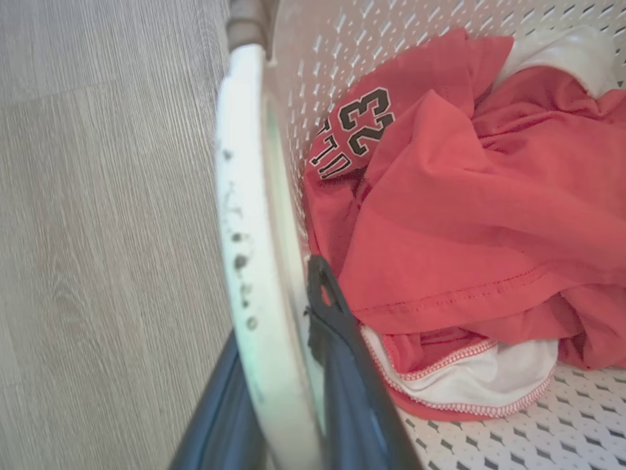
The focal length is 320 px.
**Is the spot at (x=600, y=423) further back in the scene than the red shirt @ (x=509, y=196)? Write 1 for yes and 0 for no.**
1

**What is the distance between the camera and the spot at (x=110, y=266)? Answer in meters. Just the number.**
0.347

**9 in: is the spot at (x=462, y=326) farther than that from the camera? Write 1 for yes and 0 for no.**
0

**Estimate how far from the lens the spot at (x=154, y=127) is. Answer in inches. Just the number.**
14.1

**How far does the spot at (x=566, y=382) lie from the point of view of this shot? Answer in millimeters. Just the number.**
177

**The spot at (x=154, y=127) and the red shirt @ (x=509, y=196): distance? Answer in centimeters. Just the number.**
36.5

